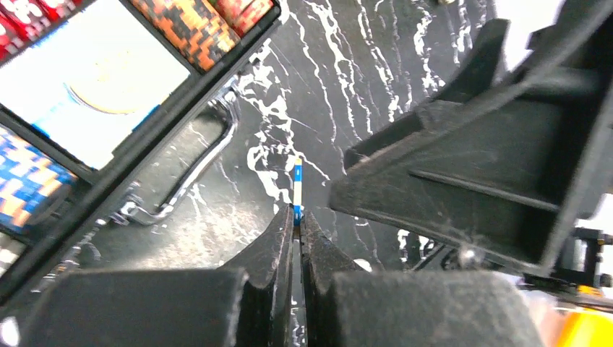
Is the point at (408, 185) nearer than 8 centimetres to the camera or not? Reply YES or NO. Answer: NO.
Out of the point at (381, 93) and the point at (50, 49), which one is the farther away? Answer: The point at (381, 93) lies farther out.
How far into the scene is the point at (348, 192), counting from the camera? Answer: The depth is 12.8 centimetres.
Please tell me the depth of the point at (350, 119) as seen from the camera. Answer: Maybe 34.1 centimetres.
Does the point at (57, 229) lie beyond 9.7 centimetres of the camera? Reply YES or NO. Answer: YES.
